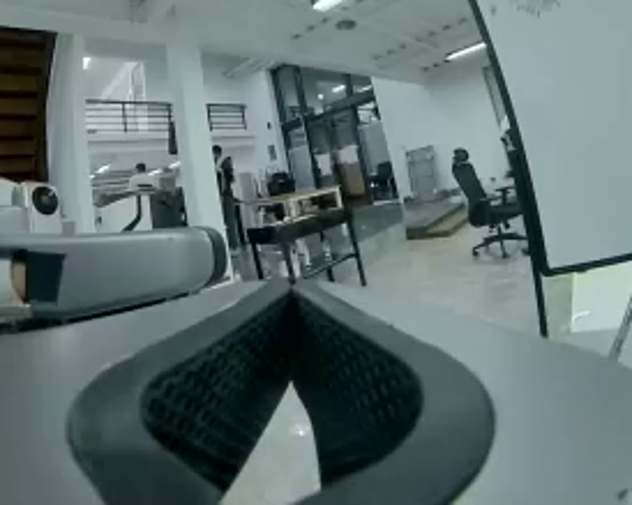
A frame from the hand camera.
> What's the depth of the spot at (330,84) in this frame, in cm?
~500.8 cm
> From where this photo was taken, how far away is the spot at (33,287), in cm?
~12.1 cm
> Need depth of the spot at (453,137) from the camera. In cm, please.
~528.4 cm
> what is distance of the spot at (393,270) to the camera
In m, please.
~4.073 m
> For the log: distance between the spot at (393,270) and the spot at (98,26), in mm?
~3768 mm
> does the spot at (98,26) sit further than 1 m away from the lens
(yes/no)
yes
